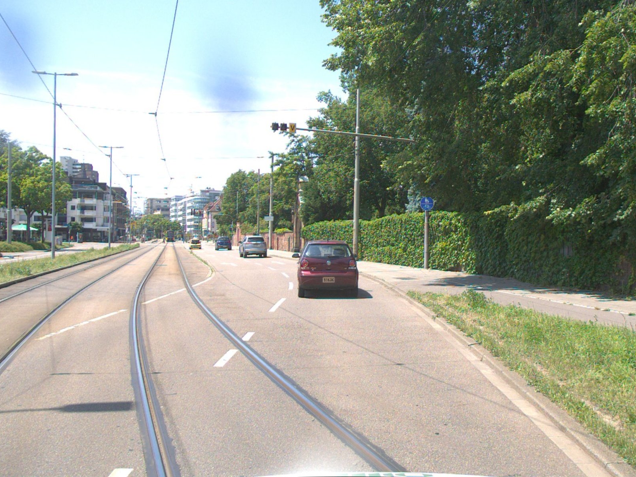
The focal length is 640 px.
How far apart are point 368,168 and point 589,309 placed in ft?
135

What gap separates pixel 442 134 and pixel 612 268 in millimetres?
6728

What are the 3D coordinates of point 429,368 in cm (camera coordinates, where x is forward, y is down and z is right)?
(785, 153, 138)

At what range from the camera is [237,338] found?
10541 mm

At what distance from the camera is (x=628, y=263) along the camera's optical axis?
16.1 meters

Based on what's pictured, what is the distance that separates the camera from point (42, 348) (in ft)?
31.0

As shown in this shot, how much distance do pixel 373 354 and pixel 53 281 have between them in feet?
59.3

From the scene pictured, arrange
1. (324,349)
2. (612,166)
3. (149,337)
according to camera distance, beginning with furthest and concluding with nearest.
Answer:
(612,166) > (149,337) > (324,349)

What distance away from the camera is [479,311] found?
40.7 ft

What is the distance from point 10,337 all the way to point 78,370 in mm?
4080

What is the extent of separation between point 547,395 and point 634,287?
447 inches

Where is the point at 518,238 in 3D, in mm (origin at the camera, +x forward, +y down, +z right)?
(20555, 11, 6500)

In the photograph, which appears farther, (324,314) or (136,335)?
(324,314)

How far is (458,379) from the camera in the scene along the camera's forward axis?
7.21m

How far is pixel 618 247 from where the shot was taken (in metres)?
16.3

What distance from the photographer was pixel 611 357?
728 centimetres

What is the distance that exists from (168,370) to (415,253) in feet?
75.7

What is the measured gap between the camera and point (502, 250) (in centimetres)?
2195

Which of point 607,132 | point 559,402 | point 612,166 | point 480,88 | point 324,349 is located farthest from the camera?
point 480,88

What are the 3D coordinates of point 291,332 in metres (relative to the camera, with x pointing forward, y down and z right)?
(11.08, 1.54, -0.46)

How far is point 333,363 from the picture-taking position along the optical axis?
325 inches

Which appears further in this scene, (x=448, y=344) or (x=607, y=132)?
(x=607, y=132)

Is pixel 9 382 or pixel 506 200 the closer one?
pixel 9 382
